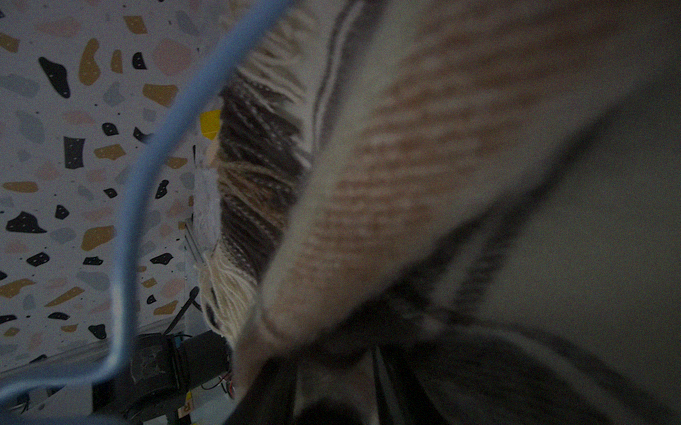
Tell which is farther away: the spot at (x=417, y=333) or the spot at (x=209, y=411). the spot at (x=209, y=411)
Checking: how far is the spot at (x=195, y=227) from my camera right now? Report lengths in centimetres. 51.4 cm
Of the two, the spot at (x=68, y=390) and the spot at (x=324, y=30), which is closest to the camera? the spot at (x=324, y=30)
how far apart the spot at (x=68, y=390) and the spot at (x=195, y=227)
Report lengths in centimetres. 29.6 cm
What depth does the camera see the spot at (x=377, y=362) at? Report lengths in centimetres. 8.3 cm
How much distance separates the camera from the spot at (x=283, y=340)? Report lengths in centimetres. 8.3 cm
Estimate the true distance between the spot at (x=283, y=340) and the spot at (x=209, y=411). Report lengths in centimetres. 63.8 cm
